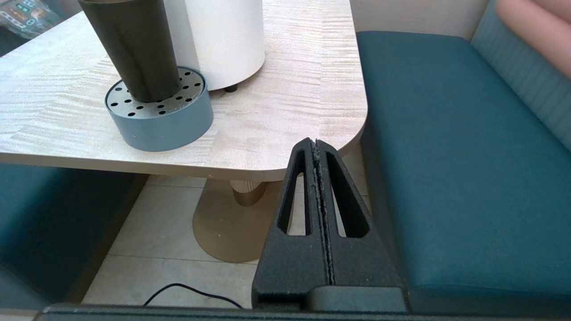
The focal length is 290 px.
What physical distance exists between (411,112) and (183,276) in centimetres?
93.8

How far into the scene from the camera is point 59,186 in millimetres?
761

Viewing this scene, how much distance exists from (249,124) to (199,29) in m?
0.13

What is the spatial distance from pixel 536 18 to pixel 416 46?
1.310 ft

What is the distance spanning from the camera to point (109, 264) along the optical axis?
3.324 feet

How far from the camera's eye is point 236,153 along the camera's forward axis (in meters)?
0.34

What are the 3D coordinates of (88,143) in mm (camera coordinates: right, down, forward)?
(-251, -22, 360)

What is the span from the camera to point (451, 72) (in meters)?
1.07

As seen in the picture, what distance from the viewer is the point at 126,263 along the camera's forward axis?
40.00 inches

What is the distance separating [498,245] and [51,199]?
107.0 cm

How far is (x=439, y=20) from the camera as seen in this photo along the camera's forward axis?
127.2 centimetres

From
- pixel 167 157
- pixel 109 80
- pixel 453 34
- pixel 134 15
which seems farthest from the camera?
pixel 453 34

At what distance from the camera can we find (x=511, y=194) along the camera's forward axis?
26.59 inches

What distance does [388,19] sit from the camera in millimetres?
1300

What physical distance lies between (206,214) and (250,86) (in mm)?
834

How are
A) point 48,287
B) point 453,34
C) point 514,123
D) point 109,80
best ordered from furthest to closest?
point 453,34 → point 514,123 → point 48,287 → point 109,80

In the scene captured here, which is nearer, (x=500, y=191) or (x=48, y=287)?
(x=500, y=191)

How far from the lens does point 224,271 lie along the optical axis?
1.00 metres

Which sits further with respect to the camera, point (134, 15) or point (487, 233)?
point (487, 233)

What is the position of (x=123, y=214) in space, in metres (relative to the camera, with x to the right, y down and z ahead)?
(-0.632, 0.209, 1.101)

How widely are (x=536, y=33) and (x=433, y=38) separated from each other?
1.401 ft

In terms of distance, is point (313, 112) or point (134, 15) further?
point (313, 112)

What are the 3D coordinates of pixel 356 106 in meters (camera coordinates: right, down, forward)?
(0.099, -0.077, 0.407)
